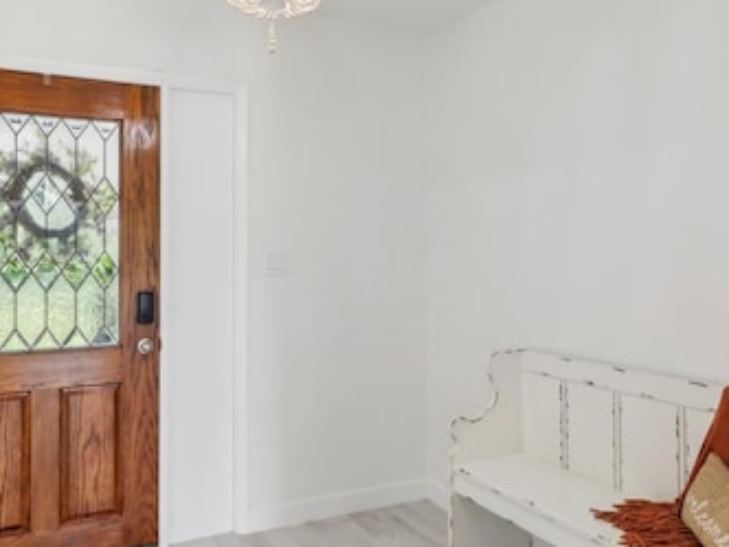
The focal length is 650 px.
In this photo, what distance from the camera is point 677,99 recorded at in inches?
92.2

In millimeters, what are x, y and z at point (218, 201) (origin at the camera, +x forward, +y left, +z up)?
(3064, 710, 351)

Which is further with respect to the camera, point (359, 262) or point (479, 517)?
point (359, 262)

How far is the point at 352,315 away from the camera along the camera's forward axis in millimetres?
3430

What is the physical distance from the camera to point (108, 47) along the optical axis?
9.12 ft

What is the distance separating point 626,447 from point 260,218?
186 centimetres

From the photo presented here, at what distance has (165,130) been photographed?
114 inches

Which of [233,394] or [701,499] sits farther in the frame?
[233,394]

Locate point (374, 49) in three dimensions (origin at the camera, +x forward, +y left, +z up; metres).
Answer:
(3.46, -0.04, 1.20)

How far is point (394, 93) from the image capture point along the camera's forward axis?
3534mm

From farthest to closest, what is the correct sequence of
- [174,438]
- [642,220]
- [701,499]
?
[174,438], [642,220], [701,499]

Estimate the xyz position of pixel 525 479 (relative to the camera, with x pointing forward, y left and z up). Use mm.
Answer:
(2576, -613, -794)

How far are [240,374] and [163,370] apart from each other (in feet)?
1.24

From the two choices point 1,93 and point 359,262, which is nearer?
point 1,93

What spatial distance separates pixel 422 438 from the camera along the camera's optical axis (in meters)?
3.66

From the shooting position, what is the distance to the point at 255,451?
3164 millimetres

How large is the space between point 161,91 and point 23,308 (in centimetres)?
113

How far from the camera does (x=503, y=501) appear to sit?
2485 millimetres

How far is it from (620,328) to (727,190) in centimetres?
64

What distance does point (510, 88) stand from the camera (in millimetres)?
3060

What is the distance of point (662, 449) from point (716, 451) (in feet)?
1.08

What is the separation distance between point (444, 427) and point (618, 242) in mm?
1460

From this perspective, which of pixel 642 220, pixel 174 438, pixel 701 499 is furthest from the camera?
pixel 174 438
